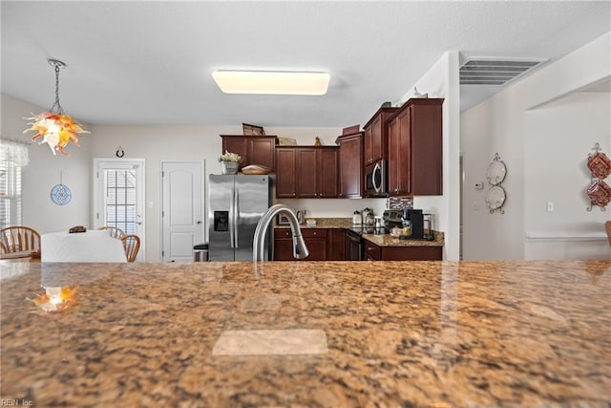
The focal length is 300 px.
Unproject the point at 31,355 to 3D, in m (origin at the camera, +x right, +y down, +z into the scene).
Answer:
(-0.34, 0.19, 0.37)

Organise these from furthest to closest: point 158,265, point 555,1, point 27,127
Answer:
point 27,127
point 555,1
point 158,265

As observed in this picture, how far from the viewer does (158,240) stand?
17.4 ft

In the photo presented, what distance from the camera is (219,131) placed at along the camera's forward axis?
5352mm

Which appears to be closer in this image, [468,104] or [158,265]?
[158,265]

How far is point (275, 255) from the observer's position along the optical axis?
469cm

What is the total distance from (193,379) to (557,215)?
4.21m

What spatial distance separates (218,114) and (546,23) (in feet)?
12.9

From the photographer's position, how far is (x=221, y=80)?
3.17 m

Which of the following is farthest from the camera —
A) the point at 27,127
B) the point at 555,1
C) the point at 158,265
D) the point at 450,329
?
the point at 27,127

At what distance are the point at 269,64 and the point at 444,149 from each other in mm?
1854

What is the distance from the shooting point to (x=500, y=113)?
12.1 feet

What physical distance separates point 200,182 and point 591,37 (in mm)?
5204

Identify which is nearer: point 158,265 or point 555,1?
point 158,265

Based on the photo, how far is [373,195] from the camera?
13.8ft

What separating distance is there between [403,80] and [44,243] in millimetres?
3522

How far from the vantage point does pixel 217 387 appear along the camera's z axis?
1.00 ft

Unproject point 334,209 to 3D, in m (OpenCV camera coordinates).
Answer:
(0.52, 0.10, 5.38)

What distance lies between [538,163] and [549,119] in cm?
49

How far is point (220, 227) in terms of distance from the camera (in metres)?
4.37

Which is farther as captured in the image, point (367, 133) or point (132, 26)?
point (367, 133)

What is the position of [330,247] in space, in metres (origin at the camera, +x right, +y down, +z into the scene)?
(0.40, 0.70, 4.79)

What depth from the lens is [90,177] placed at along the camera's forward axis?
5312mm
